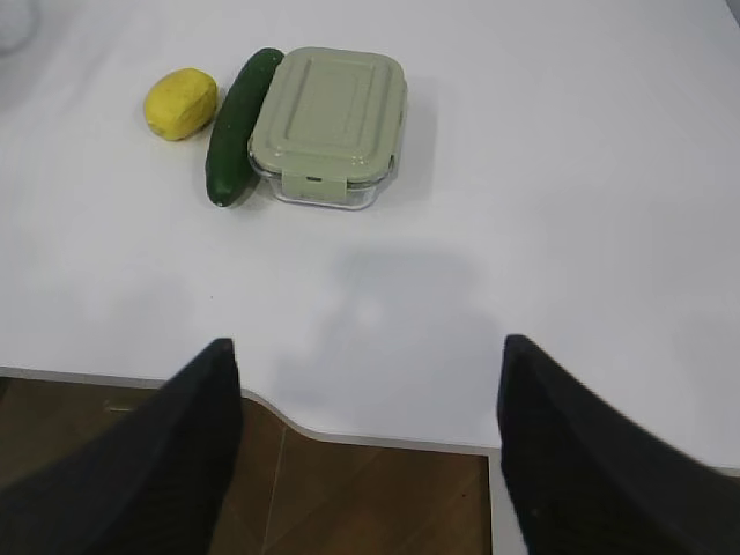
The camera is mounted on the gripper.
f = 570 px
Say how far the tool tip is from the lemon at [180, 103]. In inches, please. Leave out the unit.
15.5
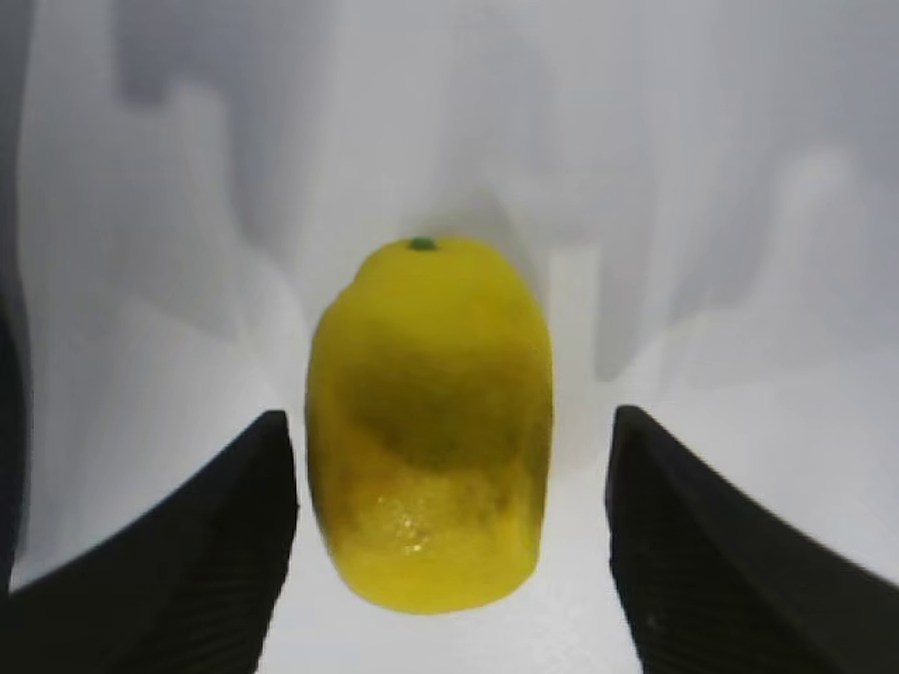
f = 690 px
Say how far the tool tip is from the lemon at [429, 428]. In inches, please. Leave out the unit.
0.4
